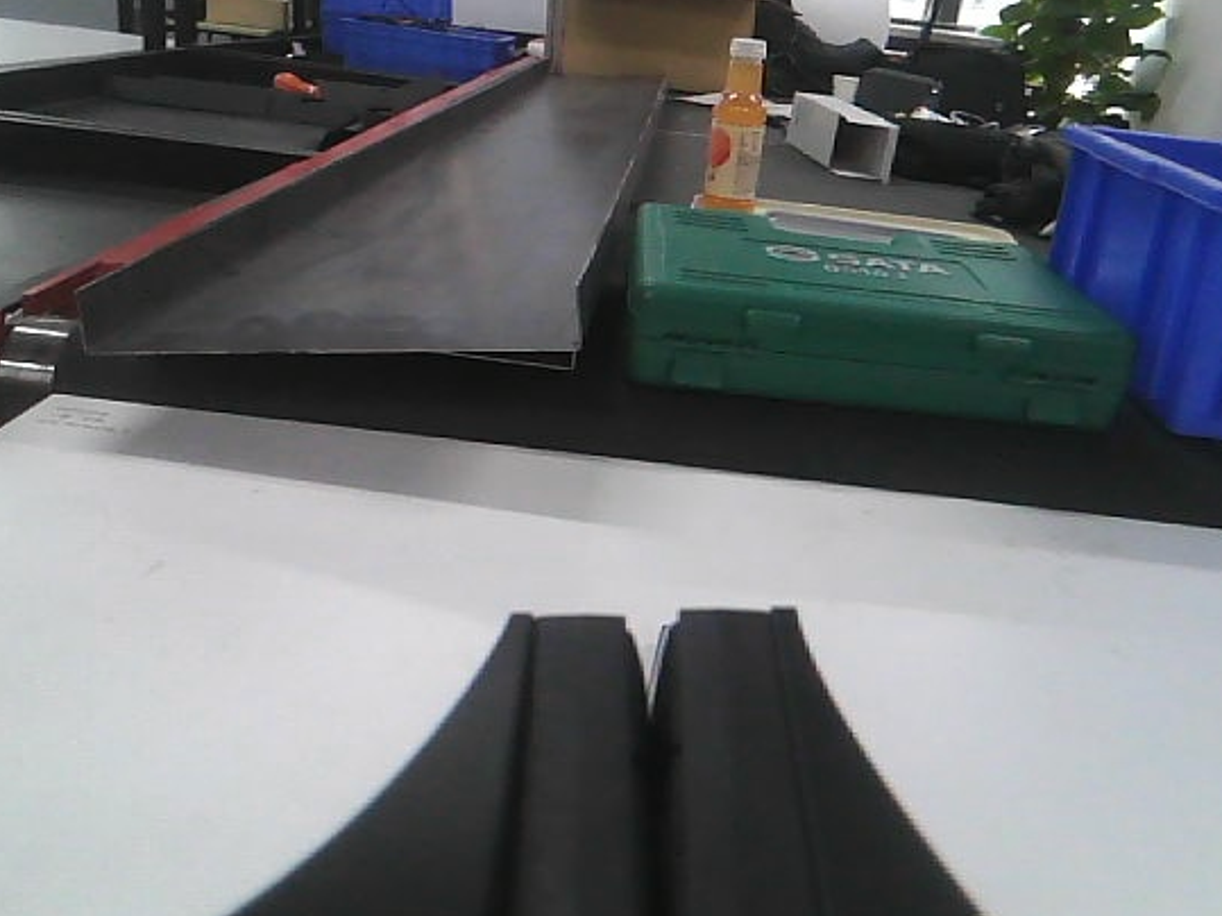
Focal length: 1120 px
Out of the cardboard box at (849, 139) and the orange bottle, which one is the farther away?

the cardboard box

